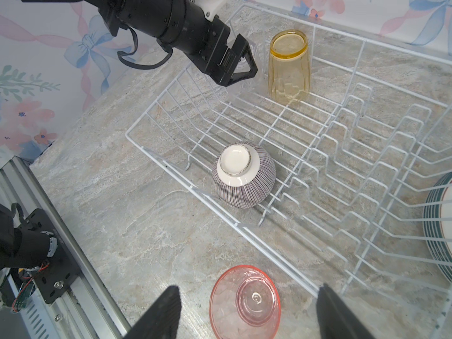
> Tell me if the tool tip is pointed at the yellow tumbler at (289, 67) with no more than 0.05 metres of miss.
No
> Teleop check — nudging the hand 0.3 metres forward, would it still be short of the pink tumbler at (244, 310)?
No
> the move, not forward, that aims the claw at the pink tumbler at (244, 310)?
0.003 metres left, 0.224 metres down
> How far do I need to slide sideways to line up with the purple-striped bowl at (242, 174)?
0.005 metres left
